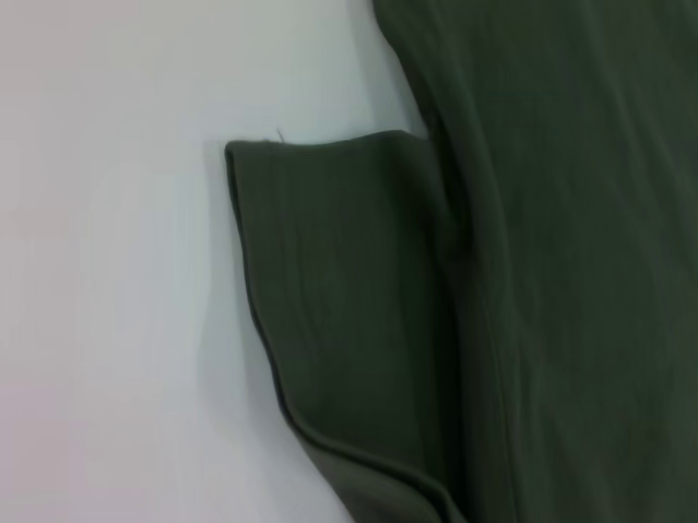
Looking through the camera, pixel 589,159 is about 288 millimeters away.
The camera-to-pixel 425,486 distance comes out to 206 millimeters.
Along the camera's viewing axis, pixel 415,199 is 238 millimeters out.
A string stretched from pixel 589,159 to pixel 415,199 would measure 96 millimeters.
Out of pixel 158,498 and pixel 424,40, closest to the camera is pixel 158,498.
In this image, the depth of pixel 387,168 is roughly 239 millimeters.
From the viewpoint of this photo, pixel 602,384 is 248 millimeters away.
